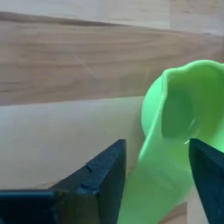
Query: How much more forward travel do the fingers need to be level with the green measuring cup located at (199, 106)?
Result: 4.2 cm.
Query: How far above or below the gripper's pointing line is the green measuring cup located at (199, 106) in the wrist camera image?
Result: Up by 0.8 cm.
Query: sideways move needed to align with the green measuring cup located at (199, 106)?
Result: Right by 3.2 cm.
